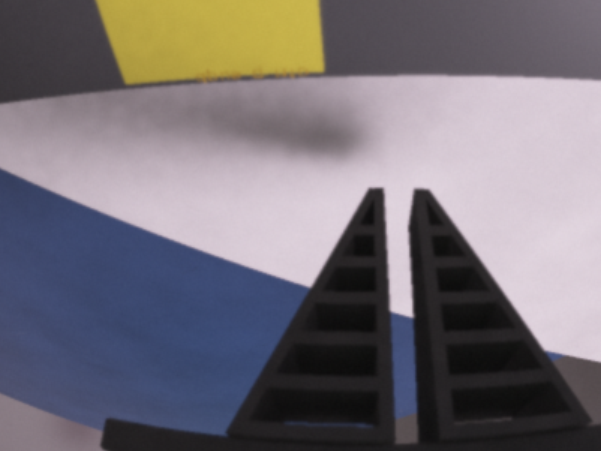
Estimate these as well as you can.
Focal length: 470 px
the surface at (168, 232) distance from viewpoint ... 0.16 m.
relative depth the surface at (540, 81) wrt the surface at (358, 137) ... -0.02 m.
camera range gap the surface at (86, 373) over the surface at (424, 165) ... 0.20 m.
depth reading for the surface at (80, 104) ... 0.12 m.
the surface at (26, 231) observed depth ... 0.17 m.
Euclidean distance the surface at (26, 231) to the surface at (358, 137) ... 0.14 m.
